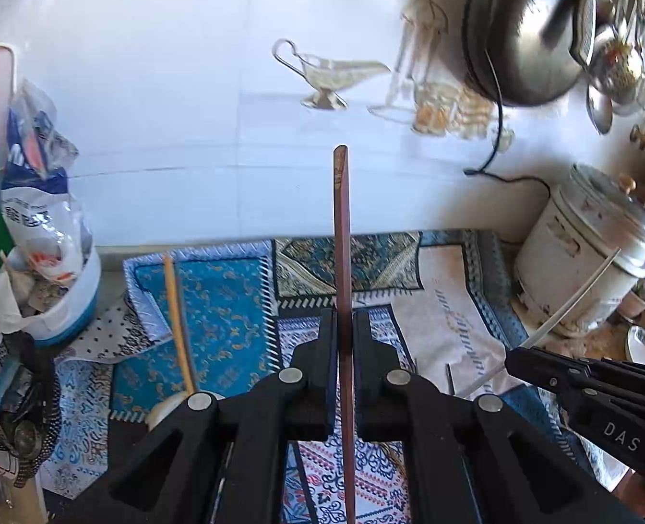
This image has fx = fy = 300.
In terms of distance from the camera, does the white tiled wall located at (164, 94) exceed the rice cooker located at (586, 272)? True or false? false
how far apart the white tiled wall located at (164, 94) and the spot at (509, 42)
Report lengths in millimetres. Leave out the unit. 383
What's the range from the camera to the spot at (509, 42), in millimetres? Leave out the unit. 198
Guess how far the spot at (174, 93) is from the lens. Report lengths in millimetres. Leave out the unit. 260
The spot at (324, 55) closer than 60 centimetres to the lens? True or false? true
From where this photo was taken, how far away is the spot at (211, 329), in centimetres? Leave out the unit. 37.0
